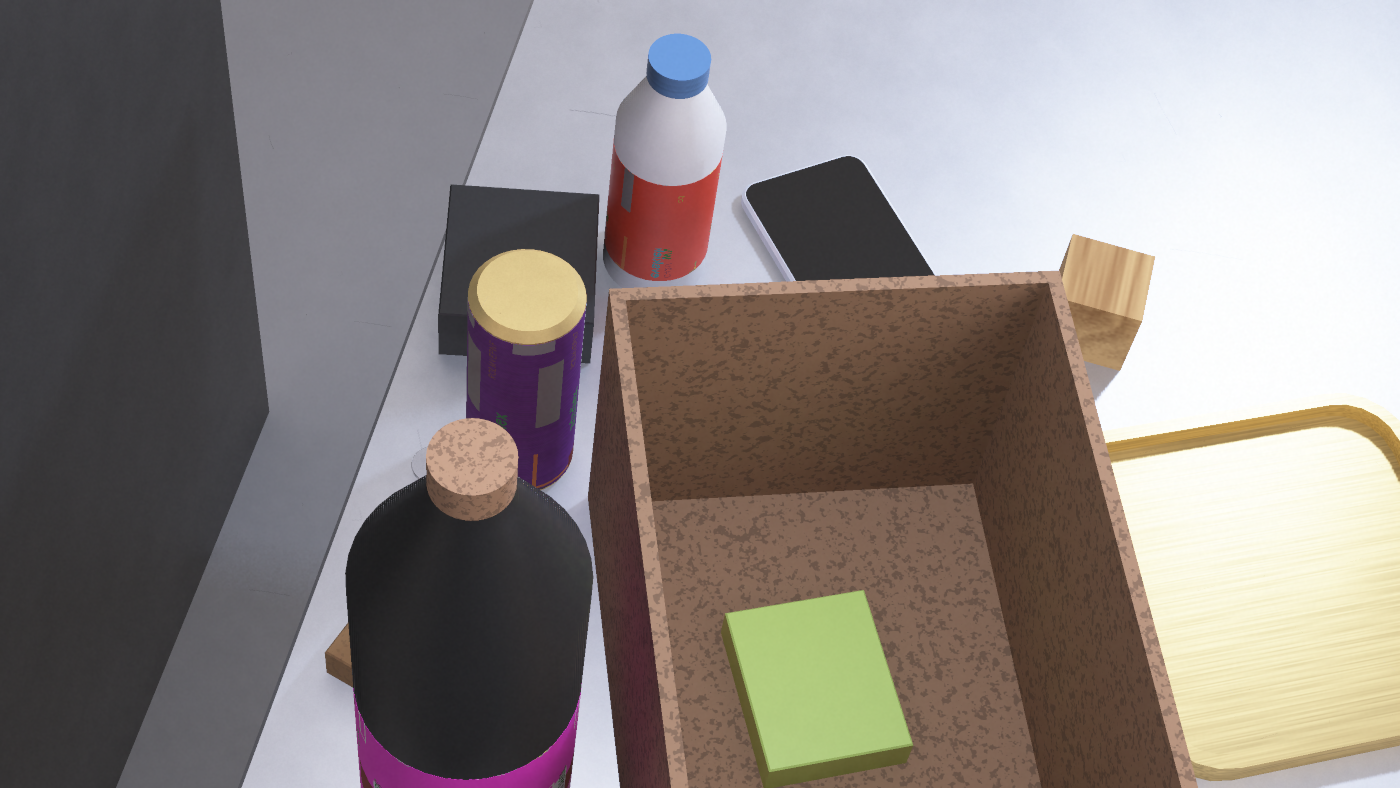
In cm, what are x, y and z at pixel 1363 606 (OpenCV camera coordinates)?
(32.7, 10.5, 107.9)

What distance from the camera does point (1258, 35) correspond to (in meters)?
1.301

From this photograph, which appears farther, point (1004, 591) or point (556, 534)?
point (1004, 591)

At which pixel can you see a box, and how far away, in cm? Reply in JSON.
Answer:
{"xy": [815, 689], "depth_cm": 100.1}

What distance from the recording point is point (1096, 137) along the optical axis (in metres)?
1.242

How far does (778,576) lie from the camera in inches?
41.59

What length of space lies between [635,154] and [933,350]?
18.1 cm

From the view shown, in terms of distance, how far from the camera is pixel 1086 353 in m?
1.146

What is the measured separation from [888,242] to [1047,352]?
0.730 feet

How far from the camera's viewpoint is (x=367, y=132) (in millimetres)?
2232

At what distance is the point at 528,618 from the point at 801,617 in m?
0.292

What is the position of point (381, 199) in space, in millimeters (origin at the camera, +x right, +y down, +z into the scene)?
(-318, -194, 2184)

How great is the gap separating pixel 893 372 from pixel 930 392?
0.091ft

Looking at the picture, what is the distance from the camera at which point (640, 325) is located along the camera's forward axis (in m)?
0.949

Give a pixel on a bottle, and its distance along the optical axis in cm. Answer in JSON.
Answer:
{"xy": [665, 170], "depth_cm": 106.2}

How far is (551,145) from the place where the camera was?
1.200 meters

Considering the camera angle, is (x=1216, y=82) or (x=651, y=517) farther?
(x=1216, y=82)

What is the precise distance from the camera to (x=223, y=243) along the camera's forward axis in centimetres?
174.6

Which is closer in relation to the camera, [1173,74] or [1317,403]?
[1317,403]
